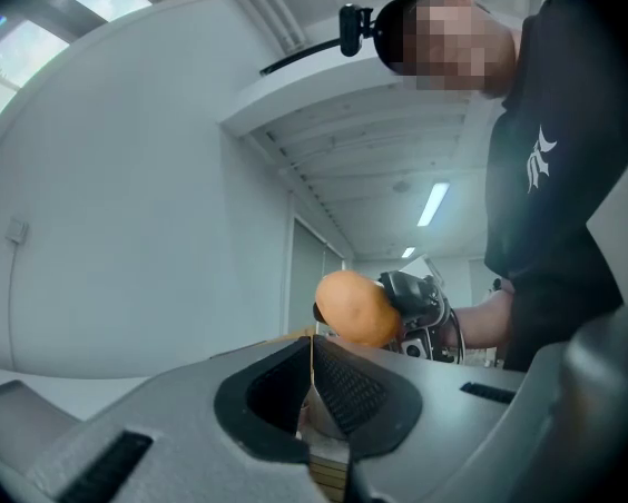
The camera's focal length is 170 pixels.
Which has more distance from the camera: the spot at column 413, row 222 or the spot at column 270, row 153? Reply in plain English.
Out of the spot at column 270, row 153 and the spot at column 413, row 222, the one further from the camera is the spot at column 413, row 222.
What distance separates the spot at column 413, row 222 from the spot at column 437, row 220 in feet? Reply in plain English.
The real-world distance between the spot at column 413, row 222 and the spot at column 437, row 220 is approximately 1.5 ft.
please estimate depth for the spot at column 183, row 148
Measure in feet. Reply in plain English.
From the lens, the spot at column 183, row 148 is about 2.6 ft away.
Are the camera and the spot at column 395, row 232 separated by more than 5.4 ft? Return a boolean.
true
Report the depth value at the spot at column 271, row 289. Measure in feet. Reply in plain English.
The estimated depth of the spot at column 271, row 289 from the camera is 5.3 ft.
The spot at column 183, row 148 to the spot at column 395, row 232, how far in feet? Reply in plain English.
Taking depth into account, the spot at column 183, row 148 and the spot at column 395, row 232 are 12.4 ft apart.
